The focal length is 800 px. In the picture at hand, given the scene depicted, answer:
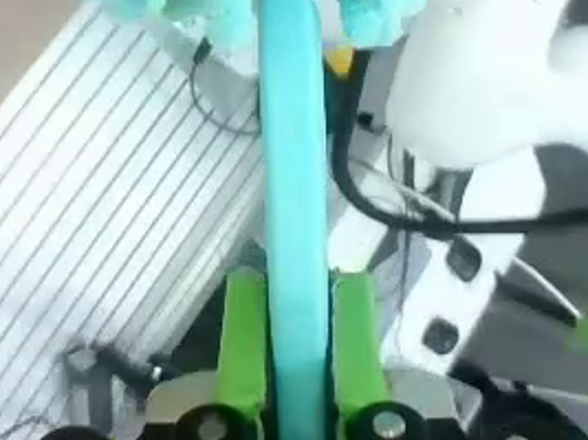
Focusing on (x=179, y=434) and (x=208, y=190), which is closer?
(x=179, y=434)

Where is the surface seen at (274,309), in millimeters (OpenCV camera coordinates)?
(-3, 14, 124)

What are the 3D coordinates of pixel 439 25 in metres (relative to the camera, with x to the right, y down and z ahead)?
(0.114, -0.150, 0.602)

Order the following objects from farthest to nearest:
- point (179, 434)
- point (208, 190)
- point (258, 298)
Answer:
point (208, 190) → point (258, 298) → point (179, 434)

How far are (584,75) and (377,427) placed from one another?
0.591 m

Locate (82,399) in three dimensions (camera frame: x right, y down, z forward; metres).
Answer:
(-0.246, 0.214, 0.904)

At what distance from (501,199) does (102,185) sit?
0.724 m

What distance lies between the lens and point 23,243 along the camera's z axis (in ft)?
2.613

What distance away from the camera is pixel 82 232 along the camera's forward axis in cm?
84.9

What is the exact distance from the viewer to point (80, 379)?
0.892 meters

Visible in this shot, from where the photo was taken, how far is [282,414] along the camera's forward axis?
0.131 metres

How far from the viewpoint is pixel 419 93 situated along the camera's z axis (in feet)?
2.016

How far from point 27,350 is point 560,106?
23.96 inches

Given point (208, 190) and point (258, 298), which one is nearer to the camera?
point (258, 298)

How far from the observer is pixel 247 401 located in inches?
4.71

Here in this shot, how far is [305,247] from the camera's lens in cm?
12.1

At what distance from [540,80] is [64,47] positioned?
445mm

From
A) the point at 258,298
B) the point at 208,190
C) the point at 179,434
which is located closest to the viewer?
the point at 179,434

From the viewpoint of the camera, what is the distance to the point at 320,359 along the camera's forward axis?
12.6cm

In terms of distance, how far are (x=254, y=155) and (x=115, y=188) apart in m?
0.207

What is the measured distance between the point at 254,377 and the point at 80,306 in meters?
0.802

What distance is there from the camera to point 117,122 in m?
0.825
